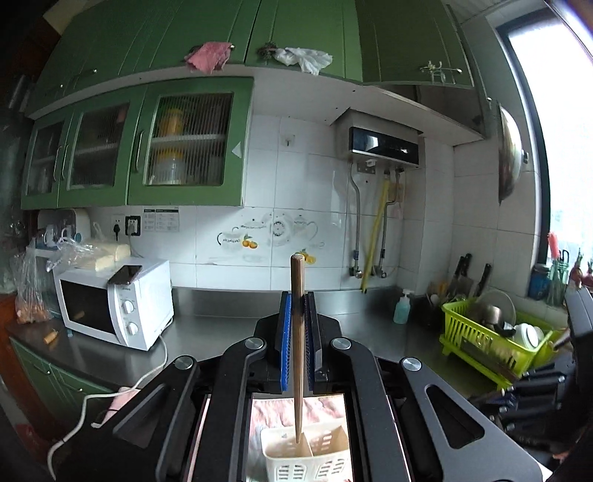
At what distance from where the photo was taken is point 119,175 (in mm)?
518

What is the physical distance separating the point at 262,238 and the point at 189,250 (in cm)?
32.5

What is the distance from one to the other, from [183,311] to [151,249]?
31.2cm

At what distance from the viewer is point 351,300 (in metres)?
1.063

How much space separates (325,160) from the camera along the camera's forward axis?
0.972m

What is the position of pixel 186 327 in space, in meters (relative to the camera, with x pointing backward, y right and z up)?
(-0.782, -0.448, -0.347)

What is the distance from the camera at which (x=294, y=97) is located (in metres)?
0.705

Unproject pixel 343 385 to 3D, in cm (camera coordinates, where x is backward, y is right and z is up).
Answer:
(-6.2, 1.4, -4.7)

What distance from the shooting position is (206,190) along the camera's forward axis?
0.589 m

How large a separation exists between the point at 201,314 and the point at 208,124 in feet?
2.539

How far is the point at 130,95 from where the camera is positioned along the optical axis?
18.92 inches

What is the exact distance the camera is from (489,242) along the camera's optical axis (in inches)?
29.87

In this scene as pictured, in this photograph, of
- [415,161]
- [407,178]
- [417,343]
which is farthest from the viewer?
[407,178]

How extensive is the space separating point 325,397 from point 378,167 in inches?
36.76

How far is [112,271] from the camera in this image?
55.9 cm

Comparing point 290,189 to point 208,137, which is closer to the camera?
point 208,137

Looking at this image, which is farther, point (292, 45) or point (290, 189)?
point (290, 189)

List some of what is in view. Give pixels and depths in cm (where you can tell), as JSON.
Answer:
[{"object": "pink towel", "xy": [326, 408], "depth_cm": 43.4}, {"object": "green dish rack", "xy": [493, 343]}, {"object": "brown wooden chopstick", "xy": [297, 334]}, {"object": "white microwave", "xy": [115, 302], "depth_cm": 50.2}, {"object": "steel counter", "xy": [222, 308], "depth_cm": 93.5}]
